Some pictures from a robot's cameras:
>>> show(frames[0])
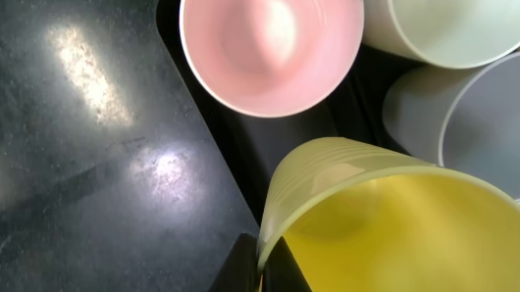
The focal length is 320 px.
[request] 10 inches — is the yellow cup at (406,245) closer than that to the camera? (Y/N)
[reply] Y
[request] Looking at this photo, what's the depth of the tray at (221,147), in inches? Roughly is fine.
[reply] 9 inches
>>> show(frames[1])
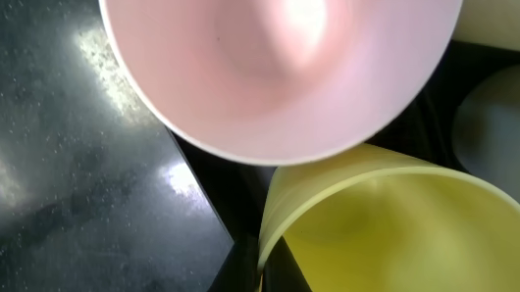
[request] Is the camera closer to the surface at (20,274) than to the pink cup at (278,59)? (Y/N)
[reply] N
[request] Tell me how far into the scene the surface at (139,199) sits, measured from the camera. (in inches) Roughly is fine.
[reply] 7 inches
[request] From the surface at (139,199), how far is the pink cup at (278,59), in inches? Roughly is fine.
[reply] 4 inches
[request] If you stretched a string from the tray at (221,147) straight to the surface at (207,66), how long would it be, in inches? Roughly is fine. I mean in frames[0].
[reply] 4 inches
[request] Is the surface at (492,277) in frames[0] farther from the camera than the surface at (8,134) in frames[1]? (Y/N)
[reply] N
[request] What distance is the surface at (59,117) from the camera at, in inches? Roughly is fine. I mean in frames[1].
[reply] 6 inches
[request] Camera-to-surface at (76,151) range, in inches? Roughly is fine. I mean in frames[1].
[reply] 6 inches
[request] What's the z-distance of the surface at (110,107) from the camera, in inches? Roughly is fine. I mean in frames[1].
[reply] 6 inches
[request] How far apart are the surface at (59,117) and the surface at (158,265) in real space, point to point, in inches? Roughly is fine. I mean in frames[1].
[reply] 4 inches
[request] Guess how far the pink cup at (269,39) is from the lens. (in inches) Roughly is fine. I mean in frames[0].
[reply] 8 inches
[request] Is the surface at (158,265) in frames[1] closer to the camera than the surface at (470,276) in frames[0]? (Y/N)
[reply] N
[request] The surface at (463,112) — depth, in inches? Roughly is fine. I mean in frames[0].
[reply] 8 inches
